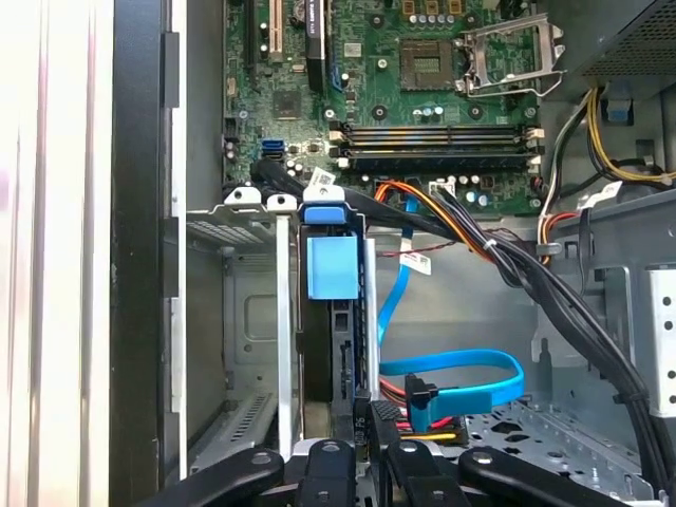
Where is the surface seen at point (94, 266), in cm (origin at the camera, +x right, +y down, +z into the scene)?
(-19.2, 0.6, 33.0)

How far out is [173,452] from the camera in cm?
15.9

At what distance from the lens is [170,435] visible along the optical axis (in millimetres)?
159

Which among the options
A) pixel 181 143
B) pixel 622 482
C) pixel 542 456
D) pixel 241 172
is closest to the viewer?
pixel 181 143

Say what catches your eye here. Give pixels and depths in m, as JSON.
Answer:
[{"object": "silver drive cage", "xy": [238, 318], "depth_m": 0.326}, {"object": "disk", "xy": [318, 354], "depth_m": 0.178}]

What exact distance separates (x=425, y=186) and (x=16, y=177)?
325 millimetres

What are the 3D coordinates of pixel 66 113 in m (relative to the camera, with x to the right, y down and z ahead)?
(-0.221, -0.120, 0.338)

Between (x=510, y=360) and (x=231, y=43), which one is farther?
(x=231, y=43)

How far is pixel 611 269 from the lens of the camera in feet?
0.81

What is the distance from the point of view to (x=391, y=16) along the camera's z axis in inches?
12.95

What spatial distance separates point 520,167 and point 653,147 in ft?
0.39

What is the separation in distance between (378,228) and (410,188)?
0.112 ft

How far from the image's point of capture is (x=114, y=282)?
0.16 meters

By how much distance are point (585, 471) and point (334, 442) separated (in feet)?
0.54

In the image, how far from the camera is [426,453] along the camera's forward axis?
0.11 m

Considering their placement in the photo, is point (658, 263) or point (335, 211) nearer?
point (335, 211)

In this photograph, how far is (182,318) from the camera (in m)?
0.16

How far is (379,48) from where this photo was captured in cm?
32.7
